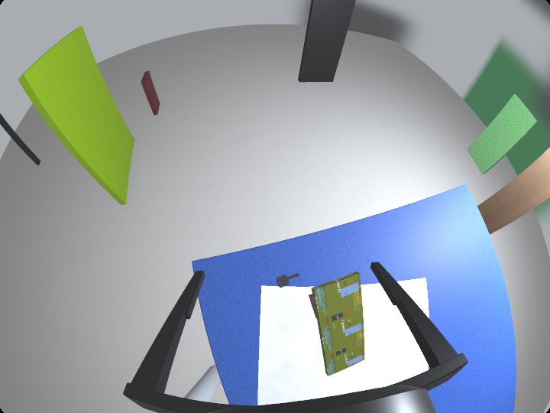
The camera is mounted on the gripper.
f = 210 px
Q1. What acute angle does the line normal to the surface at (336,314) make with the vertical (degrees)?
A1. 27 deg

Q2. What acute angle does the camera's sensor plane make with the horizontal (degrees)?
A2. 27 deg

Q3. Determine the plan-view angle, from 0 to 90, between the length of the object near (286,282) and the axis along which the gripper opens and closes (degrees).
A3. 20 deg

